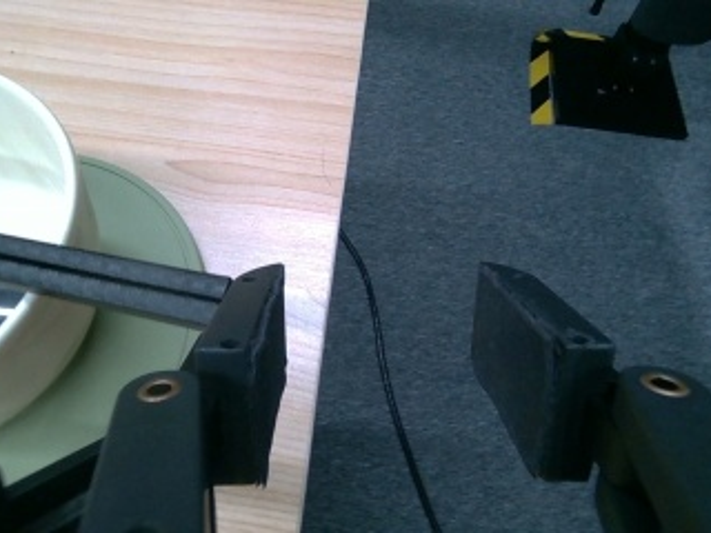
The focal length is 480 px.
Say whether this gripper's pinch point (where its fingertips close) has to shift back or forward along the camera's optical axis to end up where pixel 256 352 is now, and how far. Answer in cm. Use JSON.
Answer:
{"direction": "back", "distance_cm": 4.2}

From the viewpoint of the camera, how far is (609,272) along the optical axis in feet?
3.232

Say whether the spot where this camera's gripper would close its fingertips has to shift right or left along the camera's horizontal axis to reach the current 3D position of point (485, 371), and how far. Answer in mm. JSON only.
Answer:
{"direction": "right", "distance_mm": 20}

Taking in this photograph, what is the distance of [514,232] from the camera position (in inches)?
39.95

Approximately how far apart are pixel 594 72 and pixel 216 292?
4.604 ft

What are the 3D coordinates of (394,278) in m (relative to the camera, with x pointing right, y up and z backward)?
(0.075, -0.024, -0.947)

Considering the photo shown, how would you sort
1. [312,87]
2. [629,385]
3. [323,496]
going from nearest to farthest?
[629,385] → [312,87] → [323,496]

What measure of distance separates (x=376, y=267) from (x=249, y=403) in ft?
2.917

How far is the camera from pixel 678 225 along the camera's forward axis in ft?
3.455

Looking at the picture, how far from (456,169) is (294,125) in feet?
2.936

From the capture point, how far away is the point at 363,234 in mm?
987

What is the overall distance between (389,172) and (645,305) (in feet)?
1.890

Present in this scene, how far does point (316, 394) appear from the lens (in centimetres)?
17.4

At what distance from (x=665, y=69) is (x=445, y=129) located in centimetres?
61.7

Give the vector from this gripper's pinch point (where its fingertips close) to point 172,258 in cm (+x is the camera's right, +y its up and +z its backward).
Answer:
(-7.8, 1.0, -7.8)

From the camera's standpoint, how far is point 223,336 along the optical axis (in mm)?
71

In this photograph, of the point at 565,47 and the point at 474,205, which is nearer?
the point at 474,205

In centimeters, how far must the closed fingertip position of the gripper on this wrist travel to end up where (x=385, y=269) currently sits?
84.3

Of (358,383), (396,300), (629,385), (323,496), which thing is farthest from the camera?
(396,300)

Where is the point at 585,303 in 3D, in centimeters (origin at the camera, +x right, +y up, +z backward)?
(44.5, -7.1, -94.8)

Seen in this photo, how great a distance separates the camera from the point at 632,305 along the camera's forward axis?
3.131 feet

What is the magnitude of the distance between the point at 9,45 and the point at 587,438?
30.8cm

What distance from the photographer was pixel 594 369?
0.070 meters

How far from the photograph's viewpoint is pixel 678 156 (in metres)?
1.146

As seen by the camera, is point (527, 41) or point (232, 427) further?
point (527, 41)

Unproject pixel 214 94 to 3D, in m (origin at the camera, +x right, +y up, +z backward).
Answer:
(-0.070, 0.086, -0.238)

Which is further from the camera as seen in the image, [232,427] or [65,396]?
[65,396]
